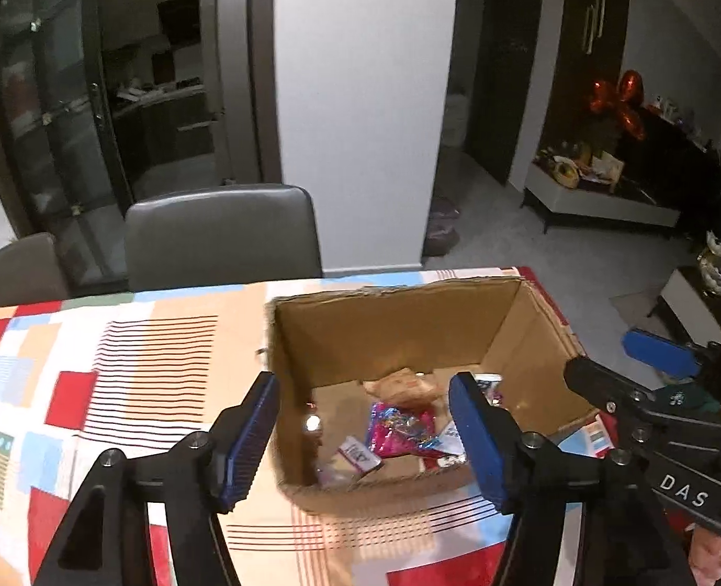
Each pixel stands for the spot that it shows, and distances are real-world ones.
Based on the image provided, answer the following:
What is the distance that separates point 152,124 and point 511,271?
3.33m

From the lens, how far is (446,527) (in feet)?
0.80

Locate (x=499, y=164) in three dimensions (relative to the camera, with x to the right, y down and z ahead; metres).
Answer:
(1.216, -1.126, 2.471)

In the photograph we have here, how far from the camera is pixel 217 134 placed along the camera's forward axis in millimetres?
1191

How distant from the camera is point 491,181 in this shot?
2.54 meters

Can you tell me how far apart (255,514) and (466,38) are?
11.927 ft

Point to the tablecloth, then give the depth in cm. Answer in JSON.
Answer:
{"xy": [106, 369], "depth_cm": 34.6}

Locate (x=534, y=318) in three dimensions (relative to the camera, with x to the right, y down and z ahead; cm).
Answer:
(16.0, 2.3, 26.6)

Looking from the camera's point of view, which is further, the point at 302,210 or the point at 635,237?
the point at 635,237

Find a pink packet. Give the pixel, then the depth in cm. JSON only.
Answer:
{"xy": [400, 423], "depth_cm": 29.6}

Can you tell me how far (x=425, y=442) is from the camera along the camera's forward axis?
28.5 cm

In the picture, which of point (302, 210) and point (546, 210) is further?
point (546, 210)

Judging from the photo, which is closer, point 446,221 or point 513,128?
point 446,221

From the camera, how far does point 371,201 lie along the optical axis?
126.9 cm

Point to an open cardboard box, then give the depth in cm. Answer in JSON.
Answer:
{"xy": [395, 327], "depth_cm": 29.1}

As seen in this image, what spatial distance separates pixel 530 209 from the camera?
7.288ft

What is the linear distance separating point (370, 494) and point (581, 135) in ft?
8.70

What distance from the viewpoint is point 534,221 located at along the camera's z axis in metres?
2.10

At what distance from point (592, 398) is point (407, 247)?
1.38 metres

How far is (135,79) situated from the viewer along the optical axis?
7.164ft
